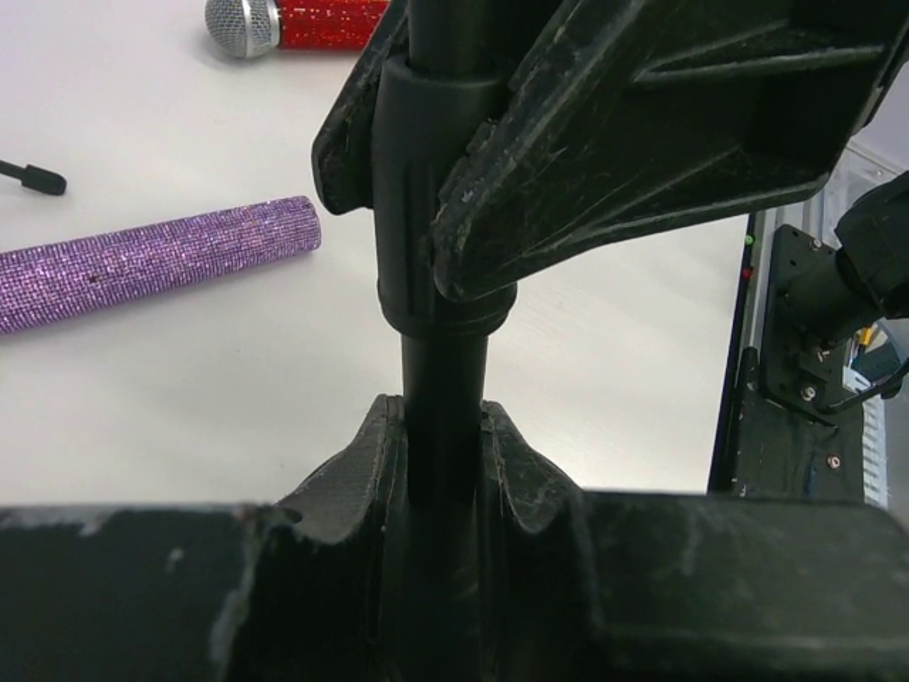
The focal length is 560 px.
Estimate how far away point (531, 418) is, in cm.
36.7
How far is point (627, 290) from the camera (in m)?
0.44
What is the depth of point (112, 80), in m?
0.40
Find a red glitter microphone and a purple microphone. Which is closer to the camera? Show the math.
Red glitter microphone: at (247, 29), depth ≈ 41.0 cm
Purple microphone: at (51, 283), depth ≈ 28.5 cm
Depths: 28.5 < 41.0
Closer to the camera: purple microphone
